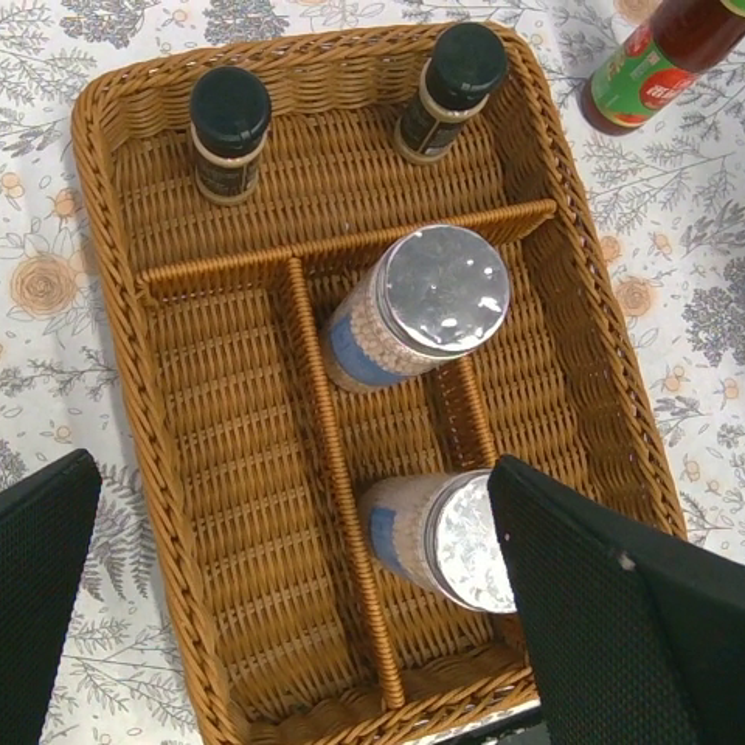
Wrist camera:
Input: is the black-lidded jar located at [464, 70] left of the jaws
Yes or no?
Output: no
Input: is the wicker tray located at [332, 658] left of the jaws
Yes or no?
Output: no
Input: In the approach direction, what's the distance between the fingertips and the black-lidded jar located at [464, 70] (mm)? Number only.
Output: 270
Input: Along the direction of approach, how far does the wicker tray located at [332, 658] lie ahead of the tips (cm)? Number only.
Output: 4.7
